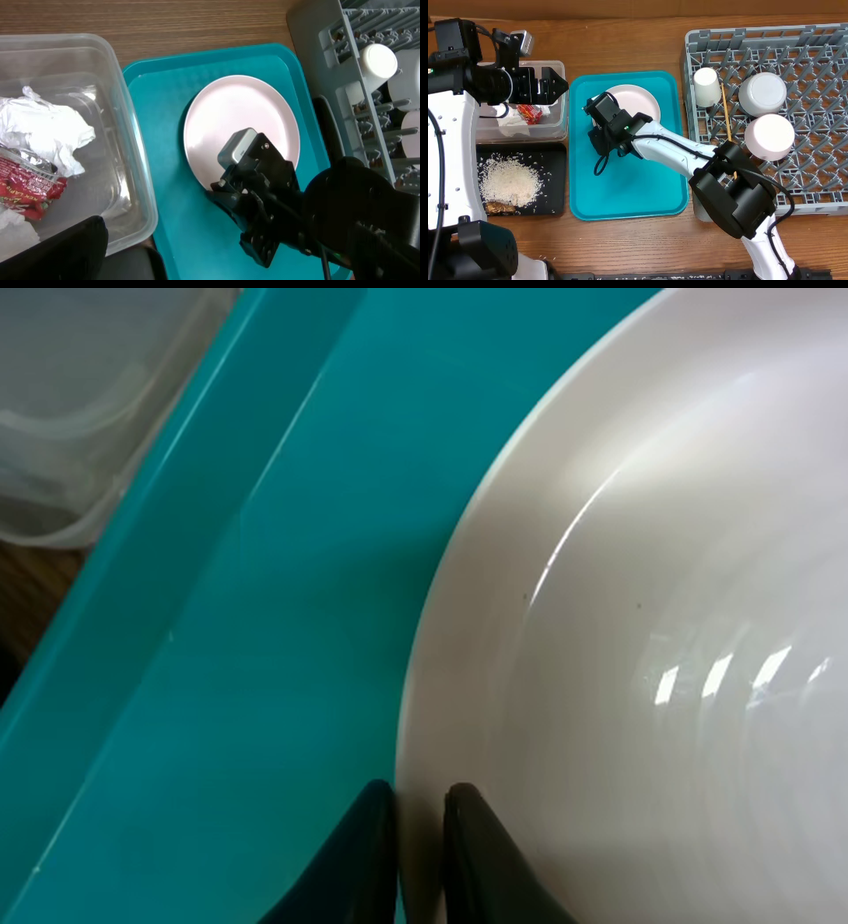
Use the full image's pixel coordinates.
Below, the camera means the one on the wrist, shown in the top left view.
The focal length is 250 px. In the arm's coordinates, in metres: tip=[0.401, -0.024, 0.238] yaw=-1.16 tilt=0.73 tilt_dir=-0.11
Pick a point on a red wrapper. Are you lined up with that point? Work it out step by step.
Red wrapper: pixel (14, 182)
Going straight down, the gripper lands at: (160, 201)
Offset right in the image ≈ -0.123 m
Offset up in the image ≈ 0.014 m
Image right, in the arm's axes = (cos(yaw), sin(yaw)) = (cos(-1.16), sin(-1.16)) = (0.399, -0.917)
Image up, in the arm's axes = (-sin(yaw), cos(yaw)) = (0.917, 0.399)
Move = offset right * image right + offset up * image up = -0.123 * (0.399, -0.917) + 0.014 * (0.917, 0.399) = (-0.036, 0.118) m
New position = tip + move = (0.401, -0.024) + (-0.036, 0.118) = (0.365, 0.094) m
Length of the move = sqrt((-0.036)^2 + 0.118^2) = 0.123 m
Lined up (within 0.02 m)? 0.123 >= 0.02, so no
